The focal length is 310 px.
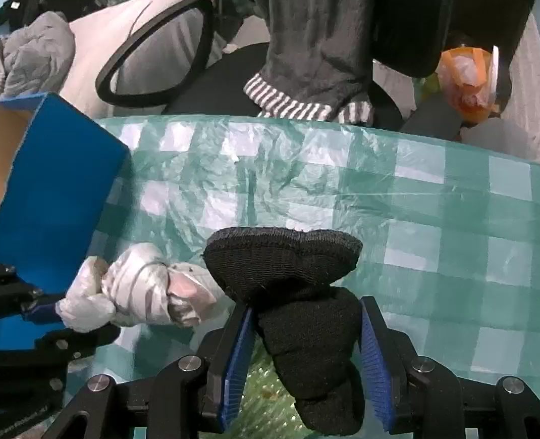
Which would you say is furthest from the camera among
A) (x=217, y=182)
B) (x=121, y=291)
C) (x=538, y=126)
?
(x=538, y=126)

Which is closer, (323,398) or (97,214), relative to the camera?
(323,398)

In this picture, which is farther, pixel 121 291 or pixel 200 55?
pixel 200 55

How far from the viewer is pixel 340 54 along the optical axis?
0.42 meters

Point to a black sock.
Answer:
(309, 320)

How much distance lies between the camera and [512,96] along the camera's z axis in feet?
2.21

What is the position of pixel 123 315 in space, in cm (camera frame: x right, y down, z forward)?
(-8.5, 5.4, 15.9)

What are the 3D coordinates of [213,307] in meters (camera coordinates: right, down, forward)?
(-0.029, 0.043, 0.149)

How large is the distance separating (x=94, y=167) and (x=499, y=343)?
0.36 m

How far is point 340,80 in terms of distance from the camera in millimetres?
456

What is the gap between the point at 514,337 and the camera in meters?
0.14

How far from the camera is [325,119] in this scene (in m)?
0.45

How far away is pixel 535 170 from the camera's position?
0.545ft

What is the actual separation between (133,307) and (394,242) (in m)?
0.16

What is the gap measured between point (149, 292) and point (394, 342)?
117 mm

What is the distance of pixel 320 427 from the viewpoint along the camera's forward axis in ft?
0.33

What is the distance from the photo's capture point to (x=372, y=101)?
17.57 inches

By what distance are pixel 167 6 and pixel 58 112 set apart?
105.2 centimetres
